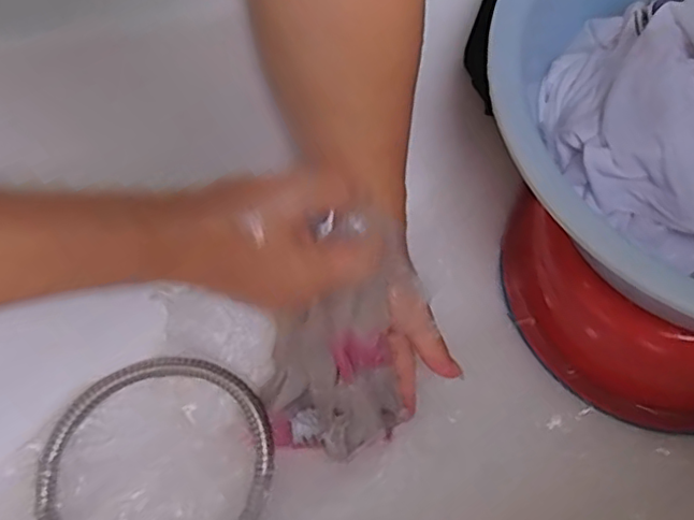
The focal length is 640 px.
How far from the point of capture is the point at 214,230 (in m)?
0.329

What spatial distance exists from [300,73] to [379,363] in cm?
21.9

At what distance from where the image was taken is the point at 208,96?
42.5 cm

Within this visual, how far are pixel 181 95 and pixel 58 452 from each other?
0.307 m

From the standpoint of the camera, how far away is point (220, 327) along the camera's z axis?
57.0 centimetres

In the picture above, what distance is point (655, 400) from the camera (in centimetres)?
45.7

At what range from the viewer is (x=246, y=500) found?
0.513 m

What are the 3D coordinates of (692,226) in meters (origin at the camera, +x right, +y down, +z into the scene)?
(0.196, -0.019, 0.334)

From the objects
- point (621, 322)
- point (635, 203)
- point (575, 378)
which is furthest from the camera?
point (575, 378)

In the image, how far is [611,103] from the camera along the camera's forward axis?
36.3cm

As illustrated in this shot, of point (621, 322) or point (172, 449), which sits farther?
point (172, 449)

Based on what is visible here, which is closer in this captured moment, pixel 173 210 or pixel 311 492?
pixel 173 210

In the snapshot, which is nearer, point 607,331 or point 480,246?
point 607,331

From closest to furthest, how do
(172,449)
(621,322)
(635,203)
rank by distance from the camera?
(635,203) < (621,322) < (172,449)

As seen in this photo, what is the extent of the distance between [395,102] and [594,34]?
188mm

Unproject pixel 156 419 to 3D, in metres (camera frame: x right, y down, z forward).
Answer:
(-0.148, 0.127, 0.555)

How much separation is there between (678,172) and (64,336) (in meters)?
0.510

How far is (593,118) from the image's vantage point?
0.372m

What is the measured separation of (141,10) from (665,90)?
312 millimetres

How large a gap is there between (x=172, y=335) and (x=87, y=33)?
0.244 meters

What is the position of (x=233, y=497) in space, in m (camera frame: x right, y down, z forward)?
(-0.081, 0.180, 0.516)

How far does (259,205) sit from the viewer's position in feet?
1.103

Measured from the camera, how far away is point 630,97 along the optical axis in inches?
13.87
